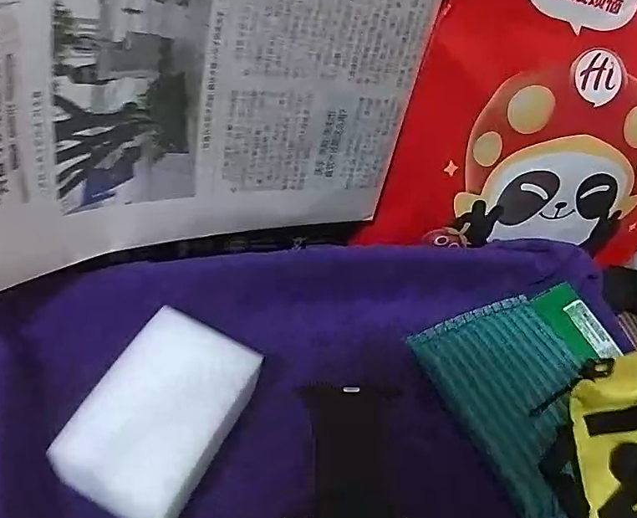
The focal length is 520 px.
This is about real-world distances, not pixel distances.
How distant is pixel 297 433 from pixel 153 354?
71 mm

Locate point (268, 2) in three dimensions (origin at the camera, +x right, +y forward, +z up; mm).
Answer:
(-20, 185, 103)

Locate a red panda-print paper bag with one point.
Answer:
(595,56)

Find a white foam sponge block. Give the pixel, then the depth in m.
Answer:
(160, 416), 0.174 m

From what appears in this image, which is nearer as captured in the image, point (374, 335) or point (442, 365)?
point (442, 365)

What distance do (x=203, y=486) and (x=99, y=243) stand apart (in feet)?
0.371

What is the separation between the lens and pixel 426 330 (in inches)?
10.34

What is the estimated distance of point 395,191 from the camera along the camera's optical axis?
0.266 meters

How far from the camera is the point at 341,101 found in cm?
22.2

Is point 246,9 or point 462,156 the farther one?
point 462,156

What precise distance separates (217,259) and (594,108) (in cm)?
21.4

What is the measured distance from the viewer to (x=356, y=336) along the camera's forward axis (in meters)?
0.259

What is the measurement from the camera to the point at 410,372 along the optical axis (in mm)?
249

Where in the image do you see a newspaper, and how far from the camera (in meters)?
[94,39], 0.171 meters

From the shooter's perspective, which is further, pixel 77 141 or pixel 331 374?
pixel 331 374

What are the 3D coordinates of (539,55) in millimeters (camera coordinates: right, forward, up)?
(104, 225, 107)

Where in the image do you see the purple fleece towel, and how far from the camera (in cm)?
(328, 315), 26.2 cm

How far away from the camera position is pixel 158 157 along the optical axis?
0.208m

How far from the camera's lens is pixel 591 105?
24.6 cm

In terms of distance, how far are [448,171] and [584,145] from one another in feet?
0.279

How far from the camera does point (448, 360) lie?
24.1 cm
